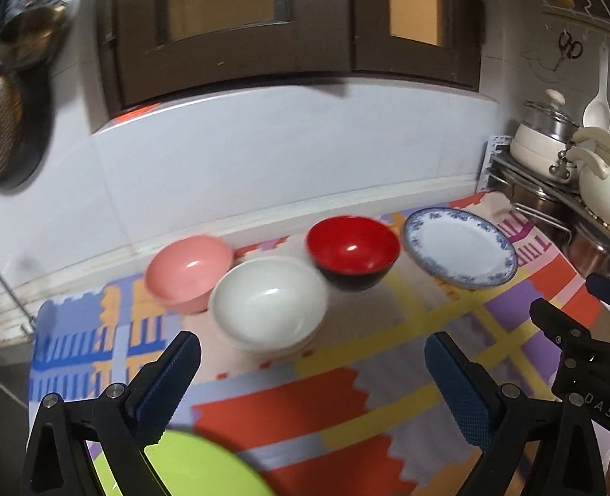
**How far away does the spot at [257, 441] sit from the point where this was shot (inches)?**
roughly 8.1 in

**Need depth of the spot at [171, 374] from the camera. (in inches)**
roughly 3.0 in

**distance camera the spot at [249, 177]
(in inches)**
roughly 15.0 in

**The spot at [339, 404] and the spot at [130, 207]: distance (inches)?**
roughly 14.6 in

